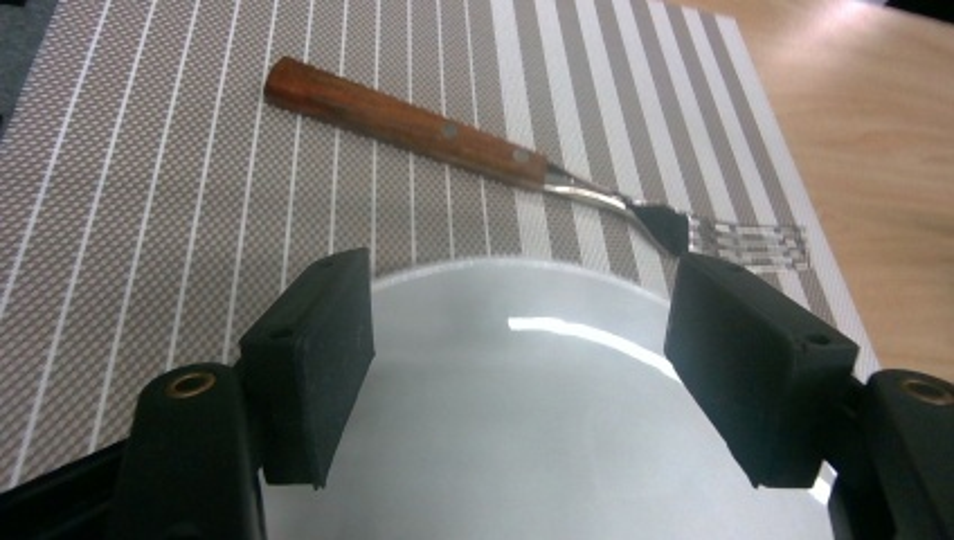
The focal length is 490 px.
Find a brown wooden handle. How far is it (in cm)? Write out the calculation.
Location: (307, 91)
Edges: (268, 76), (544, 179)
Apparent size = sqrt((544 - 268)^2 + (179 - 76)^2) = 295 px
True size: about 10.2 cm
Depth = focal length * true size / apparent size = 490 * 10.2 / 295 = 16.9 cm
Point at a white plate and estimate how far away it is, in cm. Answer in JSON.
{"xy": [532, 433], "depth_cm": 14.2}
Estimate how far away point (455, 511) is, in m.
0.128
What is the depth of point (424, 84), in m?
0.191
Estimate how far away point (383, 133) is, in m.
0.170
